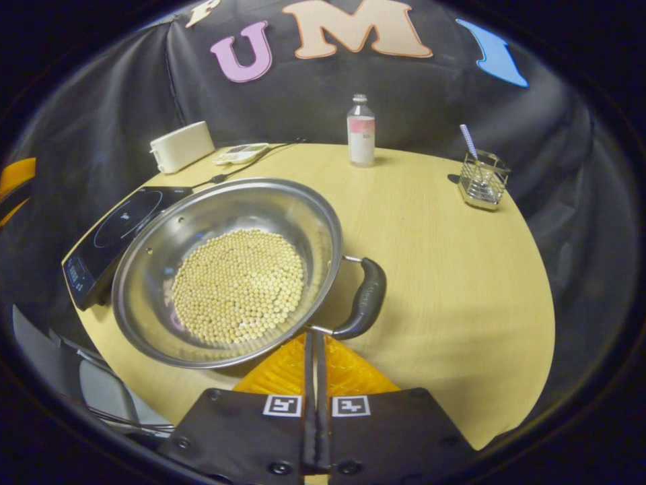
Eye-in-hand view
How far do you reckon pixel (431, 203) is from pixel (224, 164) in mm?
576mm.
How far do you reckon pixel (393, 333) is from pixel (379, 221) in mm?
191mm.
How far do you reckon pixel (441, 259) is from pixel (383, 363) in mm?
171mm.
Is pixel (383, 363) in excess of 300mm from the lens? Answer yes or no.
No.
